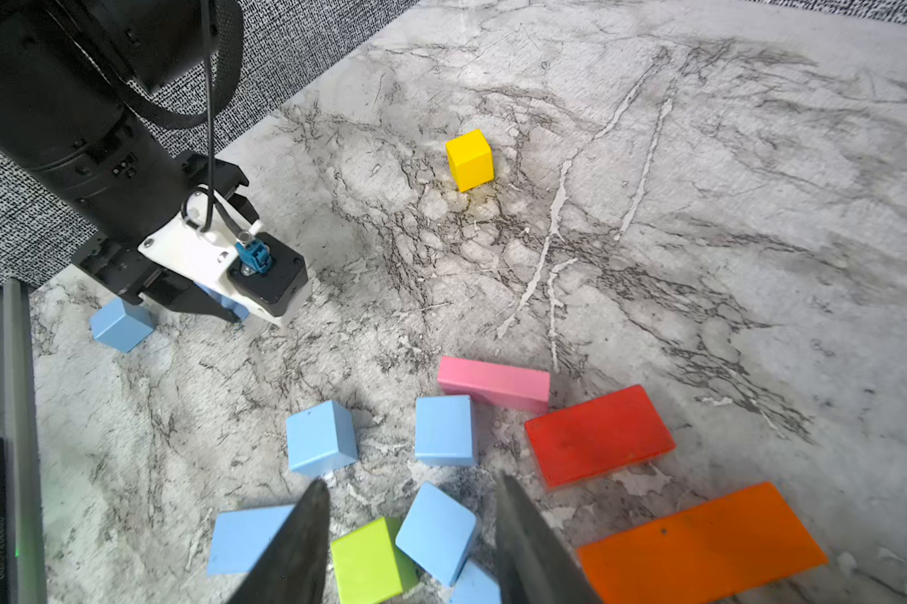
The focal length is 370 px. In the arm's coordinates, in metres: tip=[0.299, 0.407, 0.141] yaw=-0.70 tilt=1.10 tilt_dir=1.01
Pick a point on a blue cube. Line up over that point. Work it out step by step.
Blue cube: at (438, 530)
Spot straight below the gripper: (468, 534)
Gap right in the picture ≈ -0.014 m
Gap up in the picture ≈ 0.001 m
Picture right, in the arm's axes = (cos(yaw), sin(yaw)) = (cos(-0.70), sin(-0.70)) = (0.765, -0.644)
Picture up, in the arm's axes = (-sin(yaw), cos(yaw)) = (0.644, 0.765)
Move = gap right × picture right + gap up × picture up = -0.014 × (0.765, -0.644) + 0.001 × (0.644, 0.765) = (-0.010, 0.010) m
New position = tip + move = (0.299, 0.407) + (-0.010, 0.010) = (0.289, 0.417) m
Distance to move = √((-0.010)² + 0.010²) = 0.014 m
Lined up already (within 0.02 m)? 0.014 < 0.02, so yes
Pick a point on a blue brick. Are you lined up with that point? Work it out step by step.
Blue brick: at (446, 445)
Spot straight below the gripper: (468, 534)
Gap right in the picture ≈ -0.009 m
Gap up in the picture ≈ 0.037 m
Picture right, in the arm's axes = (cos(yaw), sin(yaw)) = (cos(-0.70), sin(-0.70)) = (0.765, -0.644)
Picture up, in the arm's axes = (-sin(yaw), cos(yaw)) = (0.644, 0.765)
Move = gap right × picture right + gap up × picture up = -0.009 × (0.765, -0.644) + 0.037 × (0.644, 0.765) = (0.017, 0.034) m
New position = tip + move = (0.299, 0.407) + (0.017, 0.034) = (0.316, 0.441) m
Distance to move = √(0.017² + 0.034²) = 0.038 m
Lined up (within 0.02 m)? 0.038 ≥ 0.02, so no
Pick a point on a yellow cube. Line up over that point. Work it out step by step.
Yellow cube: at (468, 149)
Spot straight below the gripper: (468, 534)
Gap right in the picture ≈ 0.021 m
Gap up in the picture ≈ 0.253 m
Picture right, in the arm's axes = (cos(yaw), sin(yaw)) = (cos(-0.70), sin(-0.70)) = (0.765, -0.644)
Picture up, in the arm's axes = (-sin(yaw), cos(yaw)) = (0.644, 0.765)
Move = gap right × picture right + gap up × picture up = 0.021 × (0.765, -0.644) + 0.253 × (0.644, 0.765) = (0.179, 0.180) m
New position = tip + move = (0.299, 0.407) + (0.179, 0.180) = (0.478, 0.587) m
Distance to move = √(0.179² + 0.180²) = 0.254 m
Lined up already (within 0.02 m)? 0.254 ≥ 0.02, so no
